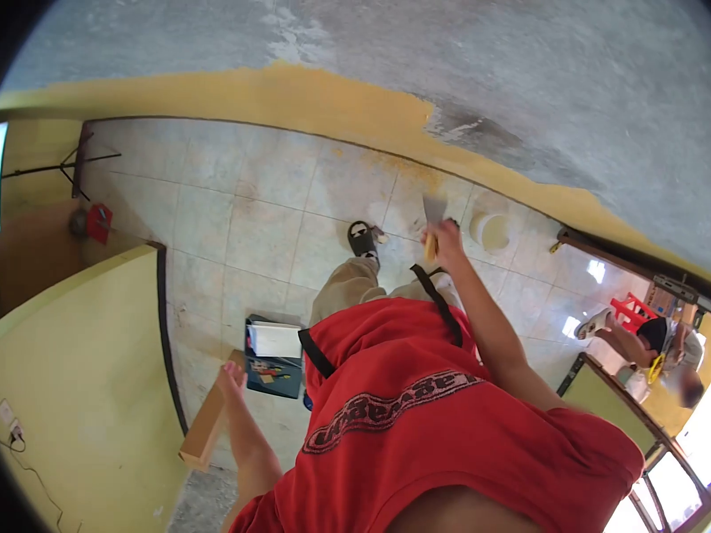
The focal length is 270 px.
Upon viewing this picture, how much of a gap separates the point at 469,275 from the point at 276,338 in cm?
129.5

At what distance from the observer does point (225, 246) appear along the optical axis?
57.23 inches

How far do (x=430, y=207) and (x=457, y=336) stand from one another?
1.088ft

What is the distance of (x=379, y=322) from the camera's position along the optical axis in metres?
0.462

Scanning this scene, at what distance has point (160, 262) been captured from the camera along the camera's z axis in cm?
146.1

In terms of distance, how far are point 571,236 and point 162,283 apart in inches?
108.75

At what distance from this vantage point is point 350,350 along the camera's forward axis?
42.3 centimetres

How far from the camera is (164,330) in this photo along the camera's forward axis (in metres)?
1.650

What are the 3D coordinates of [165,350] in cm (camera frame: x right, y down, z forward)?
(-154.1, 66.2, 172.5)

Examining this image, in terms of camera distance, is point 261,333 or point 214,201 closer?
point 214,201

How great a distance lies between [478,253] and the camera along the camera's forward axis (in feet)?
4.661

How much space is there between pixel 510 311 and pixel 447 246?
1.232m

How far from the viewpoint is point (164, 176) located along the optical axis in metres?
1.328

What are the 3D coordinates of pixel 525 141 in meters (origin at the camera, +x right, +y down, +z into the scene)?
(0.322, -0.245, 0.411)

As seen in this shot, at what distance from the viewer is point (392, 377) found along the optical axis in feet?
0.971

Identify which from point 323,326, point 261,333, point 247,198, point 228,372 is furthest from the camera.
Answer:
point 261,333

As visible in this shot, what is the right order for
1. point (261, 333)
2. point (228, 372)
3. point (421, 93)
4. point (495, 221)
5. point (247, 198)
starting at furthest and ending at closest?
1. point (261, 333)
2. point (247, 198)
3. point (495, 221)
4. point (228, 372)
5. point (421, 93)

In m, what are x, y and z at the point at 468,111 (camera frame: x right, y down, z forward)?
(0.188, -0.268, 0.383)

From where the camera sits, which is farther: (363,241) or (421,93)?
(363,241)

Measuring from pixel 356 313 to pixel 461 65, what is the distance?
0.455m

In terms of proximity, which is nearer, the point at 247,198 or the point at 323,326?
the point at 323,326

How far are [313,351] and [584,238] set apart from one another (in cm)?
191.0

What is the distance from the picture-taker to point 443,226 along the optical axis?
60.9 cm
